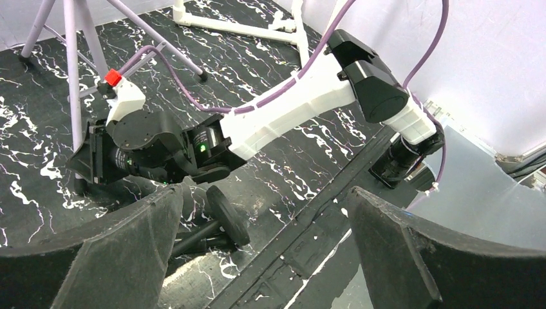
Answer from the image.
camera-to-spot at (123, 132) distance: 33.1 cm
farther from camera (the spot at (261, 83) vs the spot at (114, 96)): the spot at (261, 83)
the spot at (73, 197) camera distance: 46.9 cm
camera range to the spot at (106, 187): 49.2 cm
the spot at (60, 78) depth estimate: 59.9 cm
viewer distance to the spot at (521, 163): 72.8 cm
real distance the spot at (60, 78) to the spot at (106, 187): 29.8 cm
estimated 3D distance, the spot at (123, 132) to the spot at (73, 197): 23.2 cm
